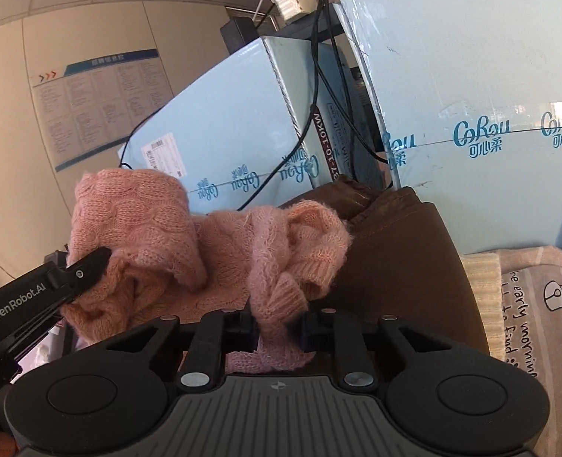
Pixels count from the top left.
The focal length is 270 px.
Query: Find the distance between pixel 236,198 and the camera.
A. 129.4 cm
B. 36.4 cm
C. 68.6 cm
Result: B. 36.4 cm
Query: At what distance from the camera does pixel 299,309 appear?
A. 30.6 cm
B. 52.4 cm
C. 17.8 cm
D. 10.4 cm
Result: D. 10.4 cm
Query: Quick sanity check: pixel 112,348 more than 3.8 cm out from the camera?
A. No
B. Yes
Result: B. Yes
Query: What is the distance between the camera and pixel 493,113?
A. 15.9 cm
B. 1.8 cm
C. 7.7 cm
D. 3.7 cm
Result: A. 15.9 cm
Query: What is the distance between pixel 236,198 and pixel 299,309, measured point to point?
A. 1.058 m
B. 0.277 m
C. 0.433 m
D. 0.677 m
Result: B. 0.277 m
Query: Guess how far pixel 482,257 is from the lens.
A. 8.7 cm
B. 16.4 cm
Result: B. 16.4 cm
